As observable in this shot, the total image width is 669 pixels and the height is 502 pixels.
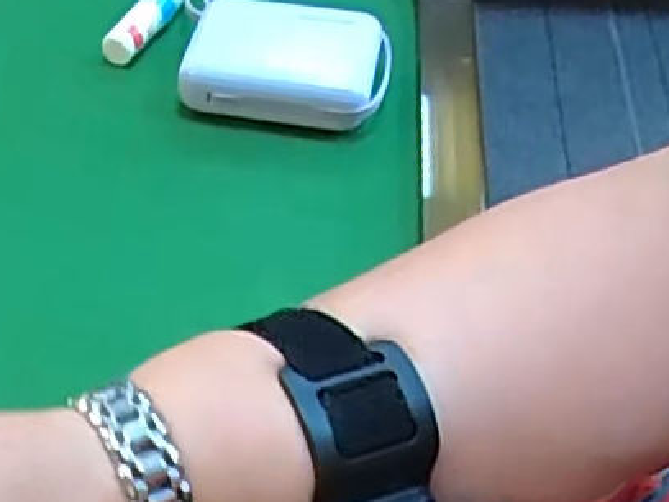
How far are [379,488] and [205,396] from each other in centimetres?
5.3

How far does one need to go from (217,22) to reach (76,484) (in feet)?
0.99

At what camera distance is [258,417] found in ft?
0.76

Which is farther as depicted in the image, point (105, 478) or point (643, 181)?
point (643, 181)

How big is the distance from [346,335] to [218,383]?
0.04m

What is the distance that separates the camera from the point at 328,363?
0.25 metres

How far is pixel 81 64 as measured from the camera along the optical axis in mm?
443

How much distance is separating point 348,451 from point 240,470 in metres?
0.03

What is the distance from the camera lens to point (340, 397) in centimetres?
24.1

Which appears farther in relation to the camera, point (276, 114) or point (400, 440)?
point (276, 114)

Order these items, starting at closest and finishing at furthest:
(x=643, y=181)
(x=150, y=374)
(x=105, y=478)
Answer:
(x=105, y=478) → (x=150, y=374) → (x=643, y=181)

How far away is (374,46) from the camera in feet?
1.51

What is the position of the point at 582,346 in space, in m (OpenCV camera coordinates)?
(0.066, 0.027, 0.270)

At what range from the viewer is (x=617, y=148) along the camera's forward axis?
1.76 m

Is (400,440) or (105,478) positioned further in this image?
(400,440)

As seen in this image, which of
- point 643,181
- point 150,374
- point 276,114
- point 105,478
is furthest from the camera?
point 276,114

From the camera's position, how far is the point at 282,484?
23.3 centimetres

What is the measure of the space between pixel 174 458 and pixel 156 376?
2.5cm

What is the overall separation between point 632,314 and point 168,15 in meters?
0.28

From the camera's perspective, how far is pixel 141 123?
0.44 m

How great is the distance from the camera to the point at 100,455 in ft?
0.70

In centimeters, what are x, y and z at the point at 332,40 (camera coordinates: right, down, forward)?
(-0.3, -9.9, 46.3)

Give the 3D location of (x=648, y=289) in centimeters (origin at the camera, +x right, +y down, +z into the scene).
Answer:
(8.3, 1.1, 27.6)
